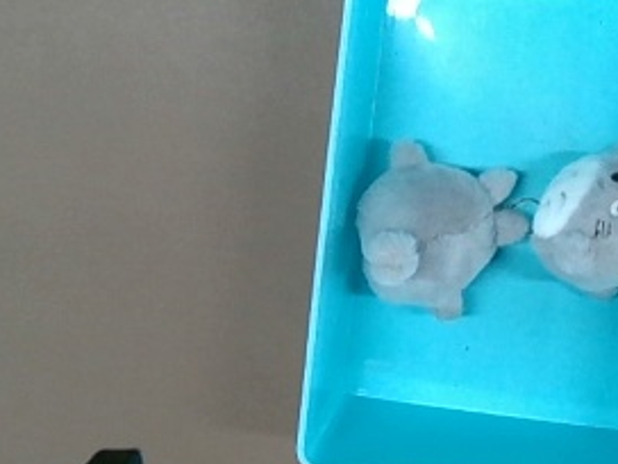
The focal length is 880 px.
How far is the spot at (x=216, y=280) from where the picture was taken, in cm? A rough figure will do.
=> 63
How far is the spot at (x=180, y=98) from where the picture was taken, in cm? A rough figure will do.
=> 62
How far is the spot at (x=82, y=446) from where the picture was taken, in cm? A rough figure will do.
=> 67
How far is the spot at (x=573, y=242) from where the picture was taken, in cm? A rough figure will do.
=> 51
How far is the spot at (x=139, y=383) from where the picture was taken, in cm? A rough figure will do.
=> 66
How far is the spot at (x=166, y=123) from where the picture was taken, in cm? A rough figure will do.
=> 62
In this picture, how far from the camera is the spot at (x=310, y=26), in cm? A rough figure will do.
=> 59
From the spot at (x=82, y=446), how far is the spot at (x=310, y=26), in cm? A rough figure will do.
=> 34
